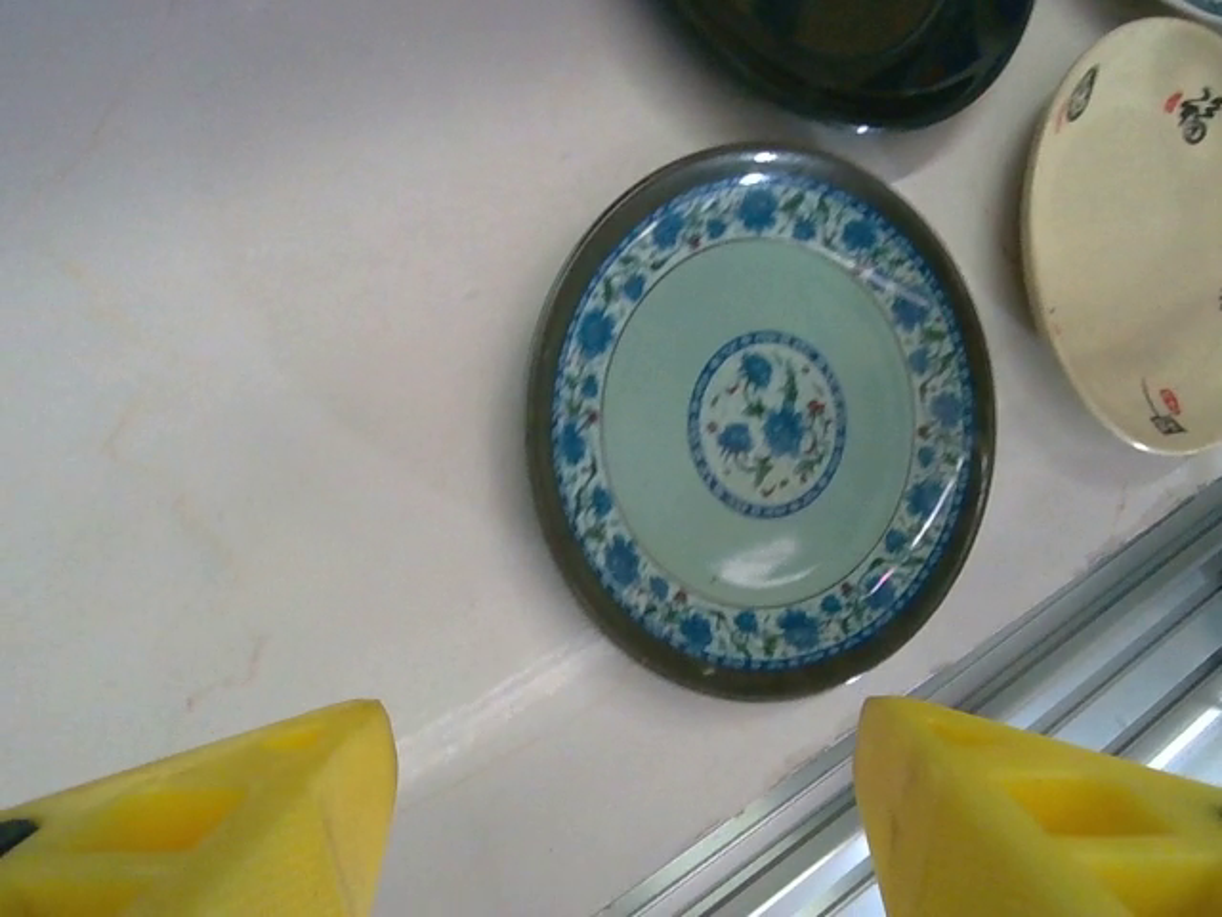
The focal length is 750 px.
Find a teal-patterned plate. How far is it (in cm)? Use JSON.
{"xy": [760, 419], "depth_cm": 21.7}
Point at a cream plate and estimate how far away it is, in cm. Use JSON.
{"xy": [1121, 199], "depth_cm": 27.1}
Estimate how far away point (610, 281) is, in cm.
19.3
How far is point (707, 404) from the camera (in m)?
0.210
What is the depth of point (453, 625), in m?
0.189
